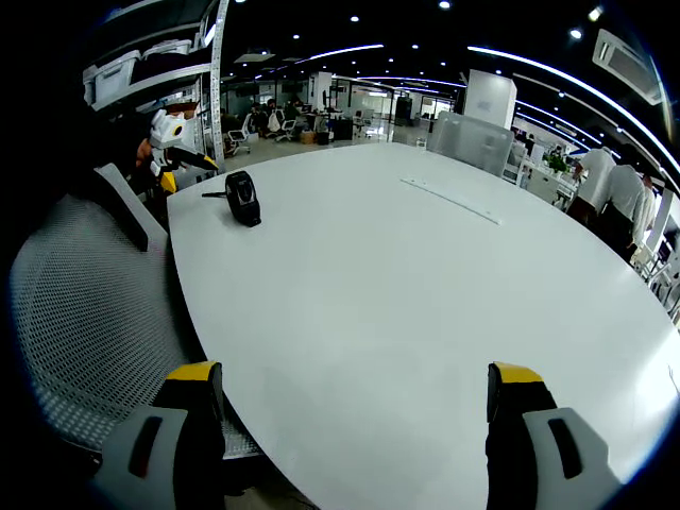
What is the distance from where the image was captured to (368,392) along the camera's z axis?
177 millimetres

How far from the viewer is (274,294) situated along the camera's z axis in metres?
0.261

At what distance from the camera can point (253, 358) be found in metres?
0.194

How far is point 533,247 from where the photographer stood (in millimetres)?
391

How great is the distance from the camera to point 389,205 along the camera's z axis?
465 mm

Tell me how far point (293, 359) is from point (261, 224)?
0.267m

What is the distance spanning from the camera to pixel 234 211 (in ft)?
1.251

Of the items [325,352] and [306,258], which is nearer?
[325,352]

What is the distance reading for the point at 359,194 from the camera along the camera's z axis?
1.650 feet

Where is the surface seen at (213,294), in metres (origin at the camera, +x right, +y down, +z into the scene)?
(-0.174, 0.043, 0.252)

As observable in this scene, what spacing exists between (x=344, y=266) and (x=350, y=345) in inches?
4.76

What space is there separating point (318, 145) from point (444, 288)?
4560 mm

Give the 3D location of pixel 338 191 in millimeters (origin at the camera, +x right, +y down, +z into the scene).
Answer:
(-22, -162, 509)

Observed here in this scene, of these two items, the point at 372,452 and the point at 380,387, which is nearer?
the point at 372,452

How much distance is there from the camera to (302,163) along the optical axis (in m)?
0.711

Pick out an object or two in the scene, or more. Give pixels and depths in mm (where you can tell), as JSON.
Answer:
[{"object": "grey mesh chair", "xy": [84, 308]}, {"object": "tape measure", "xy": [242, 199], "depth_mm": 363}]

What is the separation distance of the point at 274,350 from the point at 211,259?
192 millimetres
